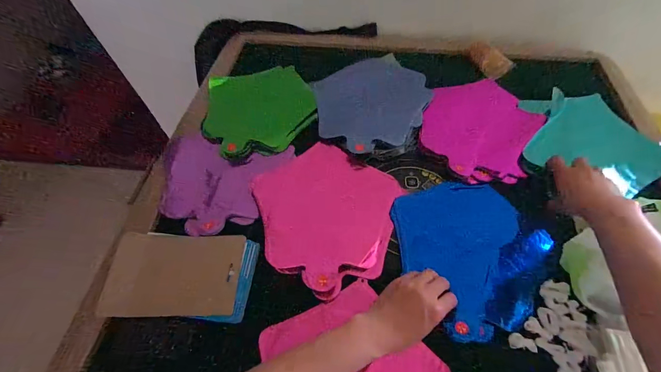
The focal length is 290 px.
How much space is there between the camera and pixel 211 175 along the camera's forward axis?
0.517 m

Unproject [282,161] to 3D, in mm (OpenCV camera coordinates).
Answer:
(-90, -46, 553)

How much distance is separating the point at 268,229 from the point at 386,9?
656 mm

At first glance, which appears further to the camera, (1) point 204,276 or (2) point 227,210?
(2) point 227,210

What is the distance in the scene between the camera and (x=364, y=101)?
0.597m

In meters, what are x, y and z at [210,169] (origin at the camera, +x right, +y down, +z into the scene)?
(-0.214, -0.029, 0.521)

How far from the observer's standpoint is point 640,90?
1049 mm

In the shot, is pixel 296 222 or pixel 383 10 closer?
pixel 296 222

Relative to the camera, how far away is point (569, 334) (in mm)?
383

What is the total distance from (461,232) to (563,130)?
30.3 centimetres

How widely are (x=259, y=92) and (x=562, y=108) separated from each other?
61.2cm

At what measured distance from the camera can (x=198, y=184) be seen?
49.9cm

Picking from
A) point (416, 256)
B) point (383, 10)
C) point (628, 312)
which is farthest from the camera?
point (383, 10)

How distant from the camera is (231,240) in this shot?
435mm

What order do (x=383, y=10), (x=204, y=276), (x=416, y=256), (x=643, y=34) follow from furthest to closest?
1. (x=643, y=34)
2. (x=383, y=10)
3. (x=416, y=256)
4. (x=204, y=276)

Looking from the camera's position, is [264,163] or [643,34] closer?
[264,163]

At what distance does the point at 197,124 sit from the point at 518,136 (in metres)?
0.629

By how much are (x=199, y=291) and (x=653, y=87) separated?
1.523 m

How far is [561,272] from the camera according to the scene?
431mm

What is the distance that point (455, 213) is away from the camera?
0.485m

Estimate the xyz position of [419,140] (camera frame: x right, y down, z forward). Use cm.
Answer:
(17.1, -8.8, 56.2)

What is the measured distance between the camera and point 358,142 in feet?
1.756

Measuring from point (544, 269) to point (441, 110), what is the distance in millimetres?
339
